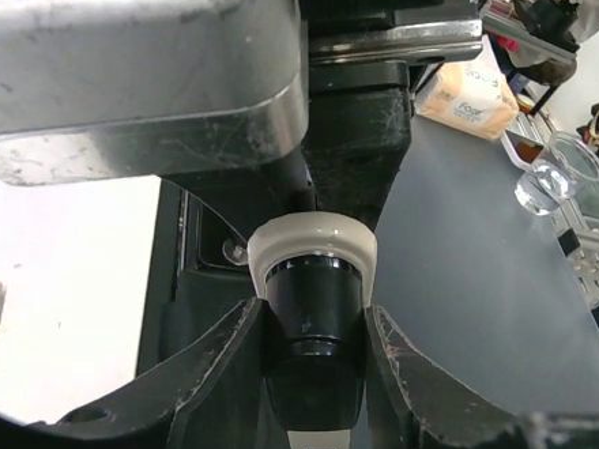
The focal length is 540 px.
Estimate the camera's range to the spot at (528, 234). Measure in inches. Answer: around 27.8in
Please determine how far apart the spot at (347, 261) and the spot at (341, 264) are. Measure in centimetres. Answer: around 0.3cm
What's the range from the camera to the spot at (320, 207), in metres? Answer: around 0.143m
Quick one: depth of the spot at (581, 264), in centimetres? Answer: around 69.8cm
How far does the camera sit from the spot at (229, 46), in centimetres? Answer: around 5.3cm
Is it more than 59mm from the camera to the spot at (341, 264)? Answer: yes
